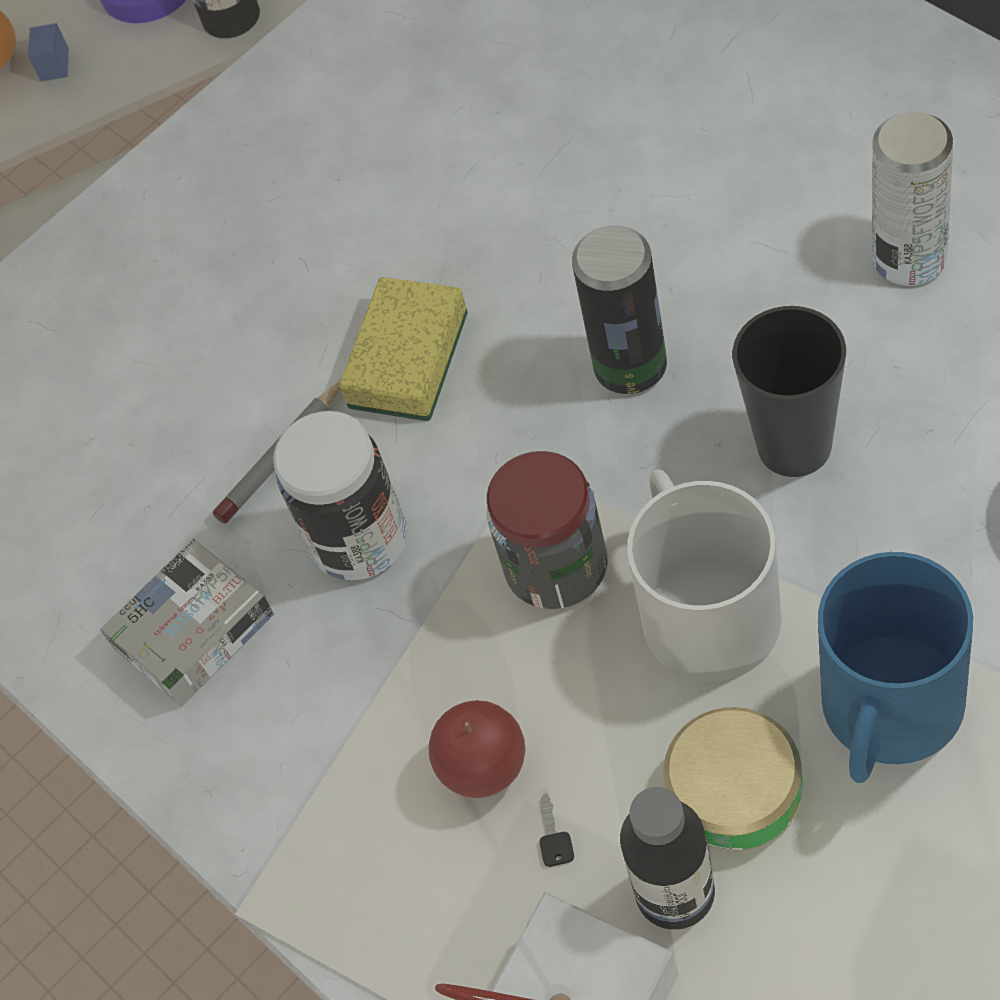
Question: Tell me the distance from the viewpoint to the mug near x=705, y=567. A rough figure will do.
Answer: Roughly 1.4 m.

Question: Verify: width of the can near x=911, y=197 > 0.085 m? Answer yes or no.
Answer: No.

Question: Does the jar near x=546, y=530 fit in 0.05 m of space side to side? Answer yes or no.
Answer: No.

